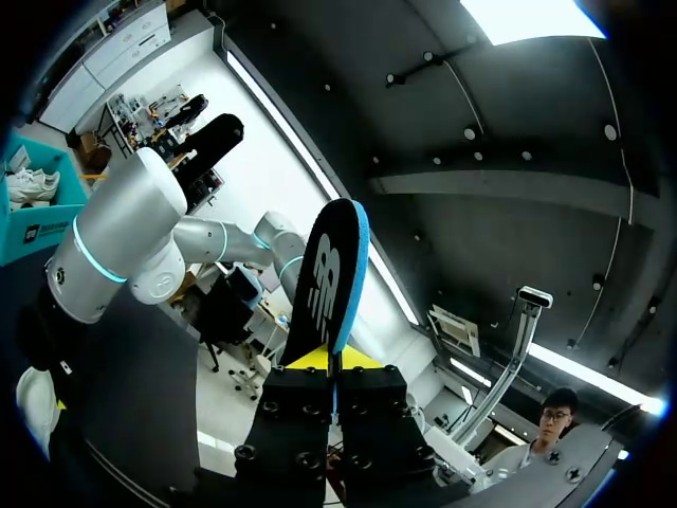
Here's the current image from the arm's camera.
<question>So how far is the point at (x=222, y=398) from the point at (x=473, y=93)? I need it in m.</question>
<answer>3.60</answer>
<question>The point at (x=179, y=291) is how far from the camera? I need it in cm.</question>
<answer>202</answer>
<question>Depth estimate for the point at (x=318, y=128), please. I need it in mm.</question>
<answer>2763</answer>
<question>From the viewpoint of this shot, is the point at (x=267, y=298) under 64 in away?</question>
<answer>no</answer>
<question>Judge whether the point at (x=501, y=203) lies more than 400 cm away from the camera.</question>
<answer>no</answer>
